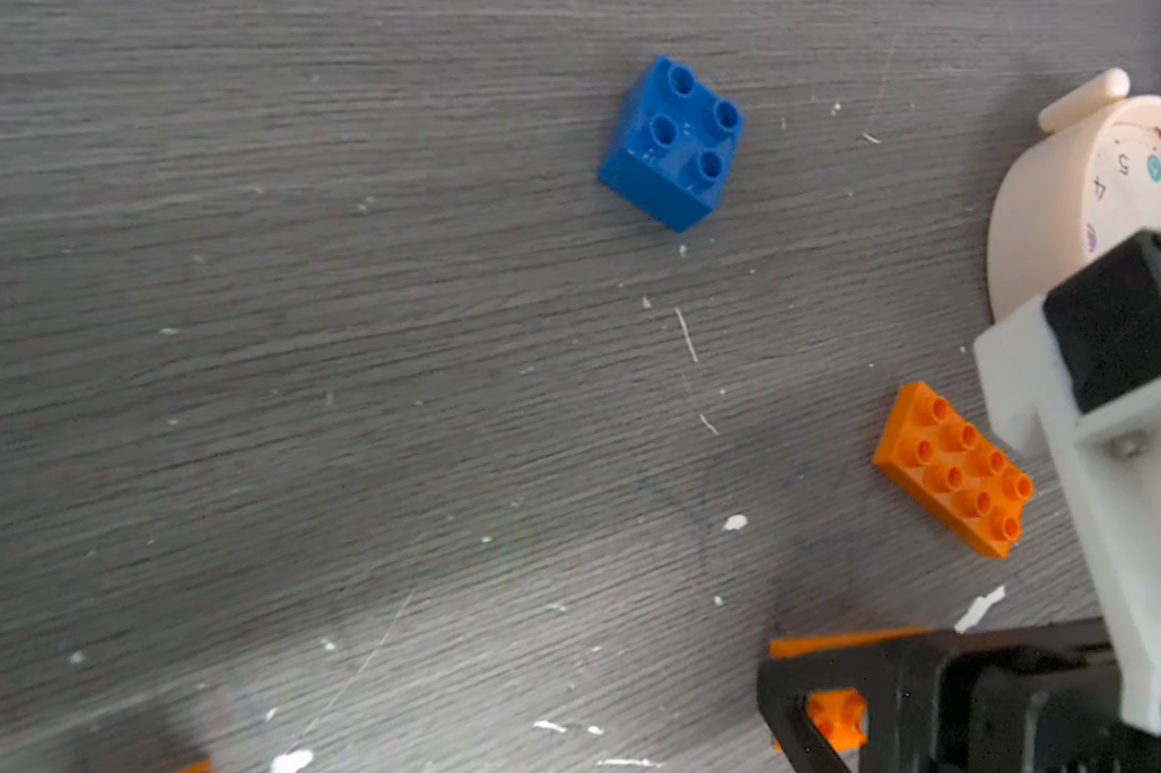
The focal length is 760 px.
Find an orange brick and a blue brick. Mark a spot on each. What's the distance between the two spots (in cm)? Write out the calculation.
Orange brick: pixel (940, 460), depth: about 26.3 cm
Blue brick: pixel (675, 137), depth: about 20.8 cm
Difference across the image: about 12.7 cm
Depth difference = 26.3 - 20.8 = 5.5 cm
Total distance = sqrt(difference across the image^2 + depth difference^2) = sqrt(12.7^2 + 5.5^2) = 13.8 cm
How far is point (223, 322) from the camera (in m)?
0.176
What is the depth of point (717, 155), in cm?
21.3
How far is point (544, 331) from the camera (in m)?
0.212
